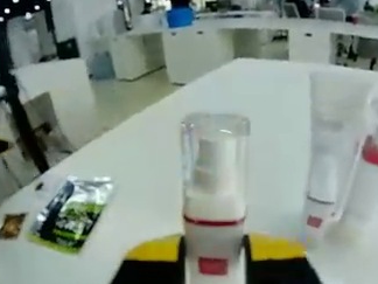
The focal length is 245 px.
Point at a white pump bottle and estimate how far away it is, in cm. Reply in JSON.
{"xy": [215, 206], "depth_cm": 9.8}
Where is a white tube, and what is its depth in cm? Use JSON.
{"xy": [331, 147], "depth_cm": 19.7}
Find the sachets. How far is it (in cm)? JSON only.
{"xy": [73, 212], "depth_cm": 31.5}
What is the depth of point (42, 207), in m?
0.322
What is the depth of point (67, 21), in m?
3.499
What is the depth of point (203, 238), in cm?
10.0
